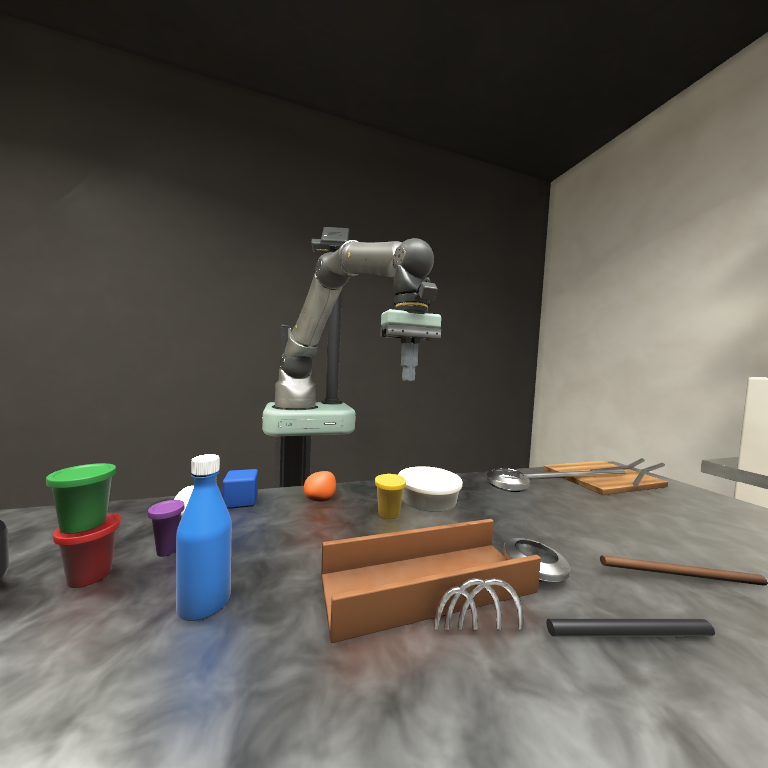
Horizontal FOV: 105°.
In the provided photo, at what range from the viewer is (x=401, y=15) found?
1.533 metres

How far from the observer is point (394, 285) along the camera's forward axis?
1.823ft

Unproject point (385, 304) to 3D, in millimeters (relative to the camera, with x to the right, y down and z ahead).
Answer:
(12, -654, 2390)

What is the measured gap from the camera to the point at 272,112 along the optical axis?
2.043 meters

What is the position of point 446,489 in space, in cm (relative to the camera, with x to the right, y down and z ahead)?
(12.9, 21.7, 59.8)

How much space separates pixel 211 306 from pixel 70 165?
1064 mm

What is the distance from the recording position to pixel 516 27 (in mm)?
1563

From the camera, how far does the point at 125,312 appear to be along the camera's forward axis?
1.868m

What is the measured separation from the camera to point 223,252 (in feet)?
6.598

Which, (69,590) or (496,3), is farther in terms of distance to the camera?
(496,3)

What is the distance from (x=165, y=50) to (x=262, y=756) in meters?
3.035

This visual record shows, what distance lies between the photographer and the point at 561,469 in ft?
2.822

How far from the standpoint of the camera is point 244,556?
44.0 cm

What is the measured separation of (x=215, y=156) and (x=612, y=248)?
296.0 centimetres

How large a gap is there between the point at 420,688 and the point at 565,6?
8.671 ft

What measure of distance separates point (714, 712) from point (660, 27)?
2778 millimetres

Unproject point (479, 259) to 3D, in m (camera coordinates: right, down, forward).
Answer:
(0.864, -1.127, 2.628)

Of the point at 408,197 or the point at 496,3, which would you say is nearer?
the point at 496,3

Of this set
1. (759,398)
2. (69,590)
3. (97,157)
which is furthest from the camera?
(97,157)

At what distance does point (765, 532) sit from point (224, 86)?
127.34 inches

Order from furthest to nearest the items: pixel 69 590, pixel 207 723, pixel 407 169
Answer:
pixel 407 169 → pixel 69 590 → pixel 207 723

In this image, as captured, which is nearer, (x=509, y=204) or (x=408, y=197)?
(x=408, y=197)

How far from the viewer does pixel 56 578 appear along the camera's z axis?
14.99 inches
